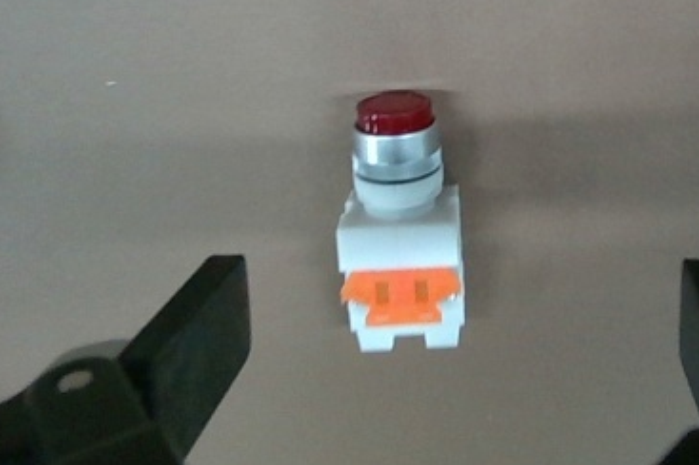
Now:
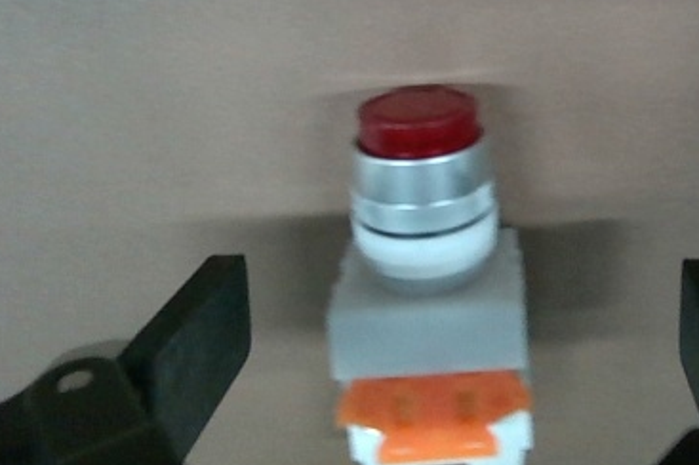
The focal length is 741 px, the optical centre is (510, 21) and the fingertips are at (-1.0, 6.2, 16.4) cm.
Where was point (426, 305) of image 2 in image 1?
[396, 226]
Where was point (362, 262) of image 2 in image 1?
[357, 198]
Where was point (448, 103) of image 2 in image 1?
[414, 102]
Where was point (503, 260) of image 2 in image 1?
[446, 198]
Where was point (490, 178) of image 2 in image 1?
[439, 148]
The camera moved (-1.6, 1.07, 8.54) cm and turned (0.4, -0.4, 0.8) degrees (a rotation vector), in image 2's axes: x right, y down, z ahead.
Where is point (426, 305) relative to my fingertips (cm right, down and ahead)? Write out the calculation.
In image 1: (396, 226)
Lens distortion: small
Without the rotation = (396, 226) rotated by (-0.4, 0.4, -0.8) degrees = (404, 233)
Parallax in y = 233 - 305 = -72 px
Pixels from centre = 233 - 21 = 212 px
Depth = (focal length * move down - pixels from centre * move ahead) / parallax = (741 * 1.07 - 212 * 8.54) / (-72) = (792.87 - 1810.48) / (-72) = -1017.61 / (-72) = 14.1 cm
Right of the camera = (x - centre x) * depth / focal length = (426 - 510) * 14.1 / 741 = -1.6 cm
Down from the camera = (y - centre y) * depth / focal length = (305 - 21) * 14.1 / 741 = 5.4 cm
From the fingertips = (right, down, depth) - fingertips = (-1.6, 5.4, 14.1) - (-1.0, 6.2, 16.4) = (-0.6, -0.8, -2.3) cm
Between the fingers? yes
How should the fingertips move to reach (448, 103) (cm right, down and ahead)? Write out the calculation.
In image 1: (414, 102)
Lens distortion: small
Without the rotation = (414, 102) rotated by (-0.4, 0.4, -0.8) degrees = (420, 108)
Parallax in x = 420 - 448 = -28 px
Pixels from centre = 420 - 510 = -90 px
Depth = (focal length * move right - pixels from centre * move ahead) / parallax = (741 * (-1.6) - (-90) * 8.54) / (-28) = (-1185.6 - (-768.6)) / (-28) = -417 / (-28) = 14.9 cm
Right of the camera = (x - centre x) * depth / focal length = (448 - 510) * 14.9 / 741 = -1.2 cm
Down from the camera = (y - centre y) * depth / focal length = (103 - 21) * 14.9 / 741 = 1.6 cm
From the fingertips = (right, down, depth) - fingertips = (-1.2, 1.6, 14.9) - (-1.0, 6.2, 16.4) = (-0.2, -4.6, -1.5) cm
Between the fingers? no
